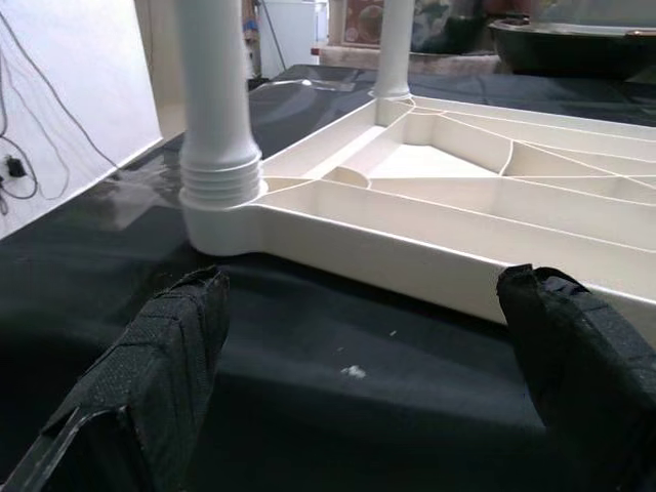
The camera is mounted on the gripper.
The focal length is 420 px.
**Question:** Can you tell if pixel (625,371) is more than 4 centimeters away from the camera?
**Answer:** Yes

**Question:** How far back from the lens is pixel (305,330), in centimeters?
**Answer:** It's roughly 19.6 centimeters from the lens.

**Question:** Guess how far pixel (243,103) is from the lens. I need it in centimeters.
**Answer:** Roughly 21.7 centimeters from the viewpoint.

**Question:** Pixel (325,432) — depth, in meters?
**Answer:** Roughly 0.156 meters.

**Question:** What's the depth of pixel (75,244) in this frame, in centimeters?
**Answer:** Close to 25.3 centimeters.

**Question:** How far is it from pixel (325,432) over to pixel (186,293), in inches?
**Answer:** It's about 3.8 inches.

